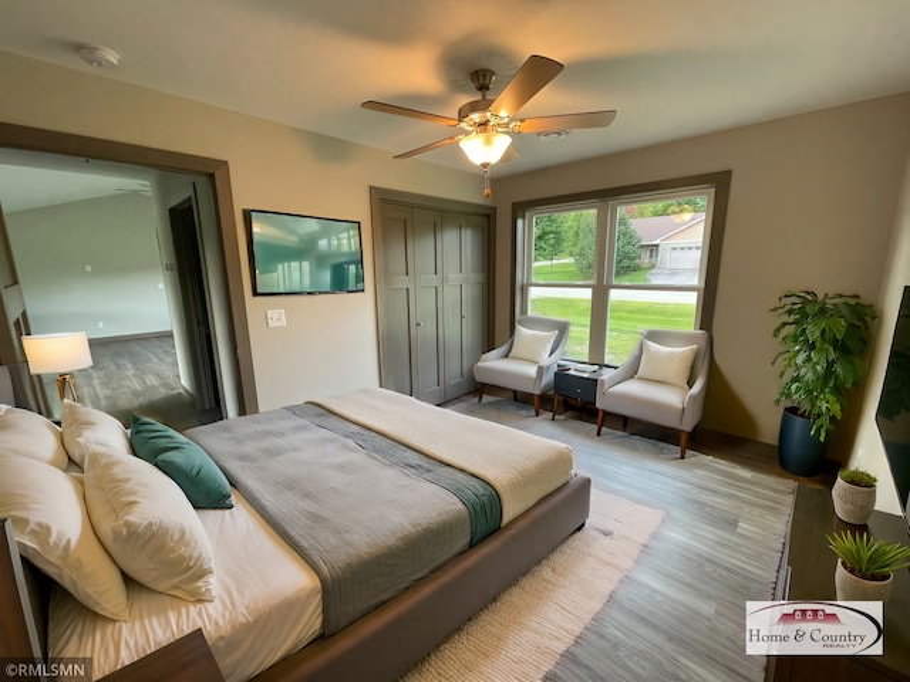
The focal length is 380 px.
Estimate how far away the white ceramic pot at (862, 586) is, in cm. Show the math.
Endpoints: (834, 580), (893, 580)
Actual size ≈ 15.1 cm
Size in the image = 893 − 834 = 59 px
Distance from the camera = focal length × actual size / size in the image = 380 × 15.1 / 59 = 97.3 cm
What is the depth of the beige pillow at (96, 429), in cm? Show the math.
Endpoints: (60, 433), (128, 433)
Actual size ≈ 26.8 cm
Size in the image = 128 − 60 = 68 px
Distance from the camera = focal length × actual size / size in the image = 380 × 26.8 / 68 = 149.8 cm
